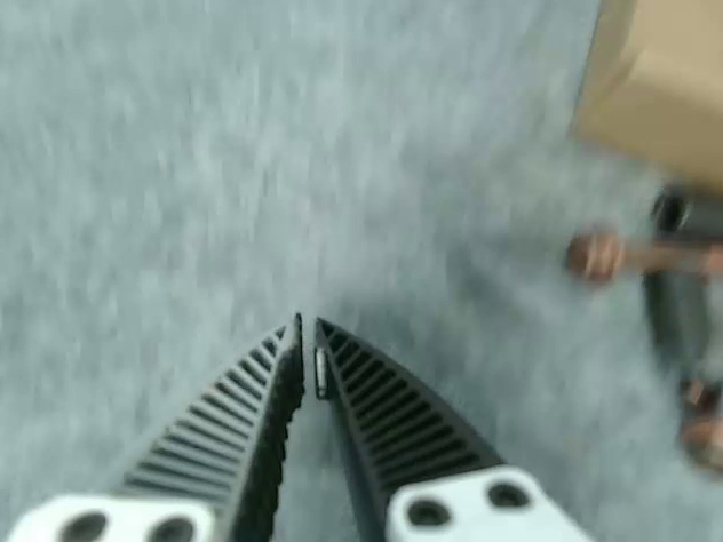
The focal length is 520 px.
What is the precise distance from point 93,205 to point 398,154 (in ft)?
0.325

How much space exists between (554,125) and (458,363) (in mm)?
91

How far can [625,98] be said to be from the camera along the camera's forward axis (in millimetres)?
162

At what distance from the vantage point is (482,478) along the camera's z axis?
76 mm

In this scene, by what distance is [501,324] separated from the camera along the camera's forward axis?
16.1 cm

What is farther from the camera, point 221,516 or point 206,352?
point 206,352

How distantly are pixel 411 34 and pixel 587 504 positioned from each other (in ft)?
0.536

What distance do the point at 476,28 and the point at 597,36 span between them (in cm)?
4.4

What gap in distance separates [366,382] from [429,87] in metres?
0.118

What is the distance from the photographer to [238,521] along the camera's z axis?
74 mm

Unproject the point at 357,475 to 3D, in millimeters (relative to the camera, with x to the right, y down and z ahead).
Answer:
(-1, 35, 87)

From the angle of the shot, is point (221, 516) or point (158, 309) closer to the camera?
point (221, 516)

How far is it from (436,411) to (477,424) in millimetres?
63

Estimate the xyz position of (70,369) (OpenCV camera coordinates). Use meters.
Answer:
(-0.084, 0.028, 0.149)

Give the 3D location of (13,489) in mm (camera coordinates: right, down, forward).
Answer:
(-94, 59, 138)

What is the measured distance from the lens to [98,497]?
72 mm

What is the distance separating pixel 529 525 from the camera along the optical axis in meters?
0.068

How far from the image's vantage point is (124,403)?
14.7 cm

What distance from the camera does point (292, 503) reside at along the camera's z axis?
0.469ft

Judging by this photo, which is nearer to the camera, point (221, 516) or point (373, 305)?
point (221, 516)

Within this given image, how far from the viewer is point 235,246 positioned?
16.2 cm
